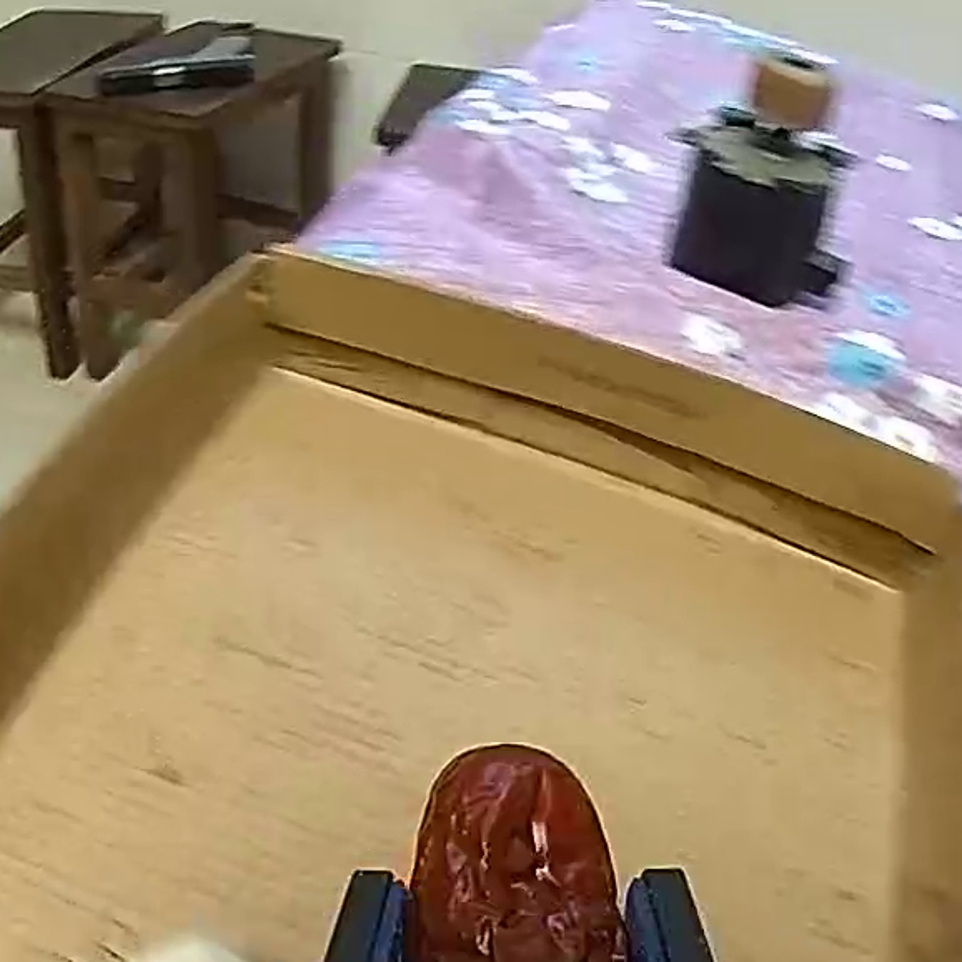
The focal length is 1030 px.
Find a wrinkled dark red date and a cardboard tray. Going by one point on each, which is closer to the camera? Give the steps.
Wrinkled dark red date: pixel (513, 944), depth ~ 10.6 cm
Cardboard tray: pixel (365, 525), depth ~ 24.8 cm
Compare the depths: 10.6 < 24.8
Closer: wrinkled dark red date
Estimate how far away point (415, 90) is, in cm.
120.9
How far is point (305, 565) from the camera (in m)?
0.236
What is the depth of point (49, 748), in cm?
19.2
